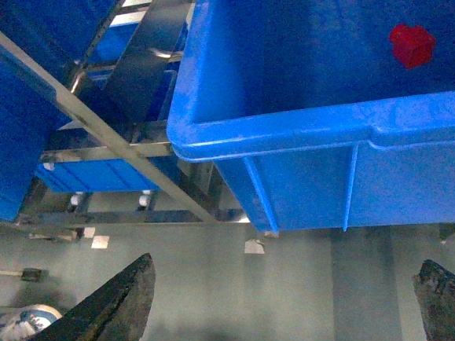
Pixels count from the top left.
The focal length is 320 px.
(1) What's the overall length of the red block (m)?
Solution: 0.06 m
